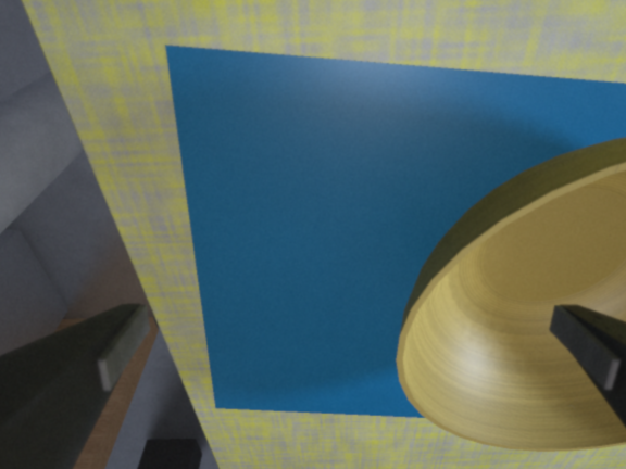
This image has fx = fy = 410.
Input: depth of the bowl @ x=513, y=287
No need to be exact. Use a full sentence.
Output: The camera is separated from the bowl @ x=513, y=287 by 247 millimeters.
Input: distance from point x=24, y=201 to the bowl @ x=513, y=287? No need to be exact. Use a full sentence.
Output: The segment joining point x=24, y=201 and the bowl @ x=513, y=287 has a length of 428 millimeters.
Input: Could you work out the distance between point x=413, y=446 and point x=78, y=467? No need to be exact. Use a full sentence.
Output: A string stretched from point x=413, y=446 to point x=78, y=467 would measure 1150 millimeters.
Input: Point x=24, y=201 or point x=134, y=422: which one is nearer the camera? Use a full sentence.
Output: Weighing point x=24, y=201 against point x=134, y=422 for camera distance, the nearer is point x=24, y=201.
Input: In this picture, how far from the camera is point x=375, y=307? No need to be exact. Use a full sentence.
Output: The distance from the camera to point x=375, y=307 is 266 millimeters.
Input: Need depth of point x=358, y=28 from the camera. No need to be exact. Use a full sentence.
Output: Point x=358, y=28 sits 164 millimeters from the camera.
